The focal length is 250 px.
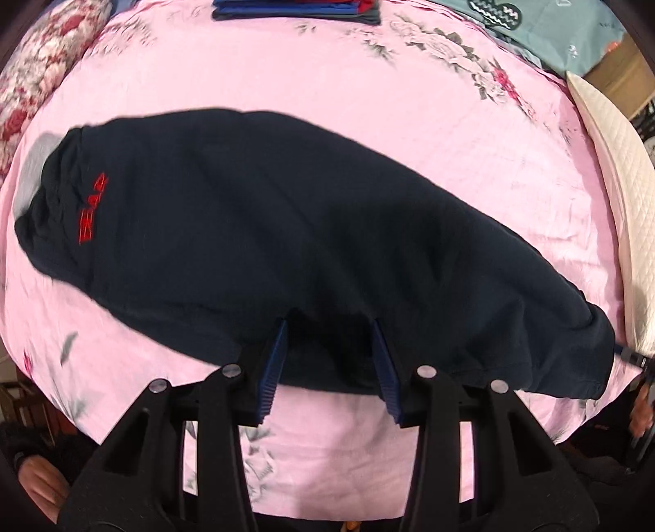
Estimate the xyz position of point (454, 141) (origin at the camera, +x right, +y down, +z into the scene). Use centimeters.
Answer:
(12.5, -11.6, 20.6)

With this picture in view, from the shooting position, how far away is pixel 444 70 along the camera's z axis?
0.790 ft

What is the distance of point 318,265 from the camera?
0.469ft

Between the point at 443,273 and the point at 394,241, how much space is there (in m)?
0.038

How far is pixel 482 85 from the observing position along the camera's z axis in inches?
9.82

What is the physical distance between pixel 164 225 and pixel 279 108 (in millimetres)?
137

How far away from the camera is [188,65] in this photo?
0.652 ft

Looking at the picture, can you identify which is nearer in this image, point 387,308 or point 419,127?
point 387,308

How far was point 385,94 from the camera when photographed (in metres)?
0.209

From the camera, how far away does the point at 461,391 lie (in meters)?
0.068

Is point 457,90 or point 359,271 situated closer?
point 359,271

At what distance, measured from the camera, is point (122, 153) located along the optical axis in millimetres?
134

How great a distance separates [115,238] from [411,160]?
23.4 cm

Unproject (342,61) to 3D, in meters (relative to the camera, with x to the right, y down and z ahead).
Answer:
(0.016, -0.222, 0.217)

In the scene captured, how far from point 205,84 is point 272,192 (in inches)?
6.91

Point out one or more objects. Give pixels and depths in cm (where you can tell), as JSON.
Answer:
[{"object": "floral pillow", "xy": [37, 66]}, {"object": "red lettering", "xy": [91, 215]}, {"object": "white quilted pillow", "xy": [614, 172]}, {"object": "pink bedsheet", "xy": [327, 102], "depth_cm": 19.7}]

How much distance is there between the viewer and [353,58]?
8.70 inches

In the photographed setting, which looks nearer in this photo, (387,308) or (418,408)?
(418,408)
